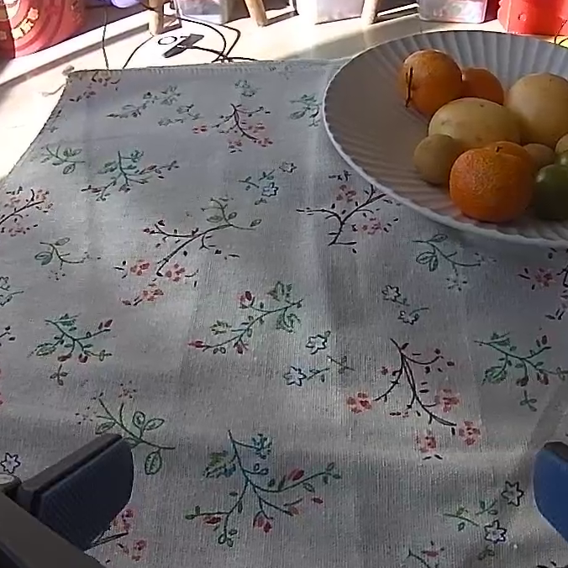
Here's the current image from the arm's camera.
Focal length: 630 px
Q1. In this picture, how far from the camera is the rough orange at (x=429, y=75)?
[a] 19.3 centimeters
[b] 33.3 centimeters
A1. [b] 33.3 centimeters

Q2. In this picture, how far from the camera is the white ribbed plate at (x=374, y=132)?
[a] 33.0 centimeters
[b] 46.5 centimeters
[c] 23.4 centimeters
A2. [a] 33.0 centimeters

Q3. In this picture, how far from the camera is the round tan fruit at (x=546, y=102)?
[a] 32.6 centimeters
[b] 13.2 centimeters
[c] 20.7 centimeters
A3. [a] 32.6 centimeters

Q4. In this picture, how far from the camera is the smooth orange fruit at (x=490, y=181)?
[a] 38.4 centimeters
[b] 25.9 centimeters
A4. [b] 25.9 centimeters

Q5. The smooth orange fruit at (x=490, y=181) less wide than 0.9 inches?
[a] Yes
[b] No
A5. [b] No

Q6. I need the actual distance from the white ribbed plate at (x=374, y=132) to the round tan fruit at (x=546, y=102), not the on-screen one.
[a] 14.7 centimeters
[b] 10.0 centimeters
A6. [b] 10.0 centimeters

